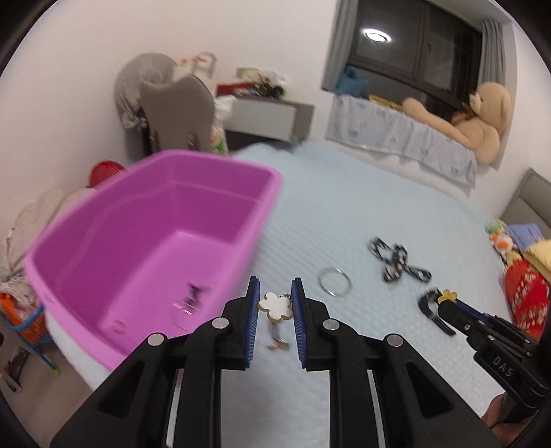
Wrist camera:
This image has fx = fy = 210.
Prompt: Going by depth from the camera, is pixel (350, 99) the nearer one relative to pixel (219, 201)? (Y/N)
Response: N

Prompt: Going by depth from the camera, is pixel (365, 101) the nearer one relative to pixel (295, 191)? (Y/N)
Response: N

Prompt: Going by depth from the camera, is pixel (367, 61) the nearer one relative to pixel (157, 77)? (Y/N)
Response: N

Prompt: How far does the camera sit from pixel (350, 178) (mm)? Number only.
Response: 909

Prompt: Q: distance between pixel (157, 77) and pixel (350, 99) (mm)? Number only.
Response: 1137

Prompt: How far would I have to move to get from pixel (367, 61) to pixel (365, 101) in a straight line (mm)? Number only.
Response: 849

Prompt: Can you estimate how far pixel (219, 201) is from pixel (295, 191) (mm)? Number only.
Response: 352

